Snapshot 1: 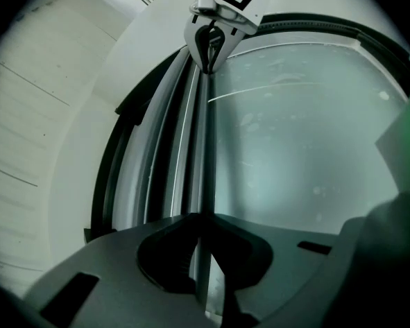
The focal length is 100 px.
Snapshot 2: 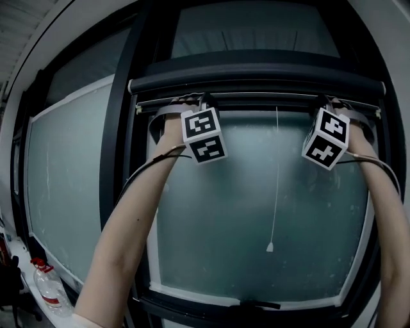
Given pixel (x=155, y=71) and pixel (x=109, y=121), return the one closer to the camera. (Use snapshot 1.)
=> In the comparison between pixel (x=155, y=71) and pixel (x=109, y=121), the closer to the camera is pixel (x=155, y=71).
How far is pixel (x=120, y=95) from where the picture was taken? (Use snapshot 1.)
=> In camera coordinates, pixel (x=120, y=95) has a depth of 53.0 cm.
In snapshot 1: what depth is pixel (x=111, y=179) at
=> From the lens, pixel (x=111, y=179) is about 53.8 cm away.
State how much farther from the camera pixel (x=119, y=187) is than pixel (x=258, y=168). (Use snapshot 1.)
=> Pixel (x=119, y=187) is more remote from the camera than pixel (x=258, y=168) by 37.7 cm.
